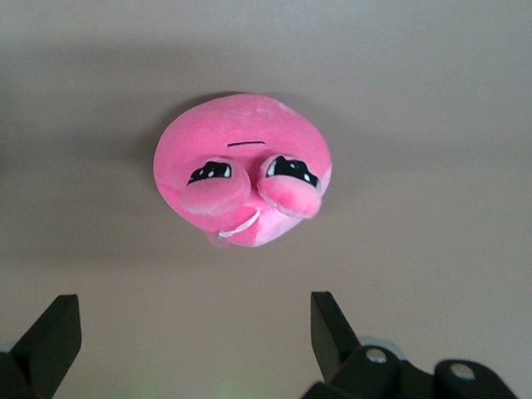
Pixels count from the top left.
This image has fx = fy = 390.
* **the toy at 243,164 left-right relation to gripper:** right
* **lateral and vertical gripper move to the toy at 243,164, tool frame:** right by 3.1 cm and up by 3.2 cm
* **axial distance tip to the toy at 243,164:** 18.2 cm
